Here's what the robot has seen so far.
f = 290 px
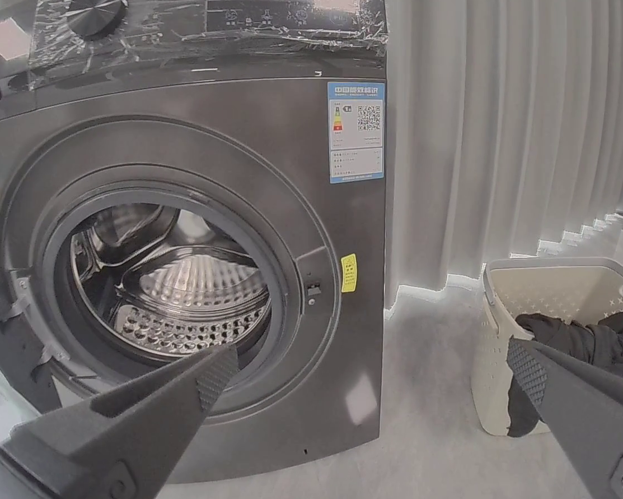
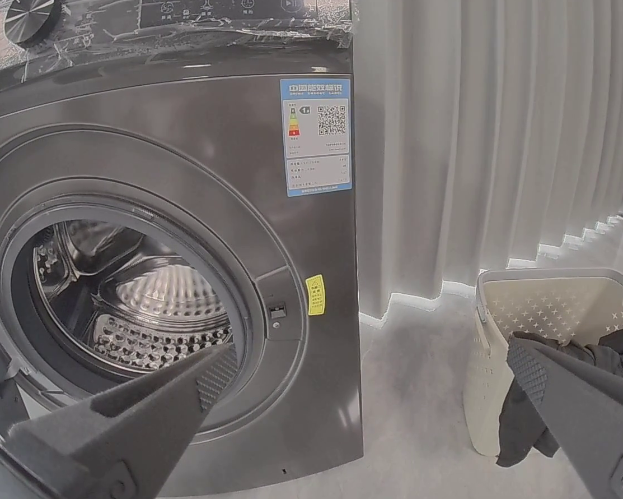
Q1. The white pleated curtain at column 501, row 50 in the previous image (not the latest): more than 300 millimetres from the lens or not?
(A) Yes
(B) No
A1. (A) Yes

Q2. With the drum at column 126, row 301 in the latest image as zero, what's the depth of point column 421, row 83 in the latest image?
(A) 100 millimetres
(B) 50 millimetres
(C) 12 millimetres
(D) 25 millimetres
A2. (A) 100 millimetres

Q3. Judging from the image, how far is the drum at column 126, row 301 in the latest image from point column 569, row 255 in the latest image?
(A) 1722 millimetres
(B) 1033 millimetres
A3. (A) 1722 millimetres

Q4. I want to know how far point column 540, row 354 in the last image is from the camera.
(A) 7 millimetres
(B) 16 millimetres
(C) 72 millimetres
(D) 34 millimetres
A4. (C) 72 millimetres

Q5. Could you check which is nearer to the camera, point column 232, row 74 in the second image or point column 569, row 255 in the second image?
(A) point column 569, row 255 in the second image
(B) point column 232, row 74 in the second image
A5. (B) point column 232, row 74 in the second image

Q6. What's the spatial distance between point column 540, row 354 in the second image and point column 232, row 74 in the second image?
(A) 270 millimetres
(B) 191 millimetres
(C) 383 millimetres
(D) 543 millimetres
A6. (A) 270 millimetres

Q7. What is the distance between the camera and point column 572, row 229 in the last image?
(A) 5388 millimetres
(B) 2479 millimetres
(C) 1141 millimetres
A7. (C) 1141 millimetres

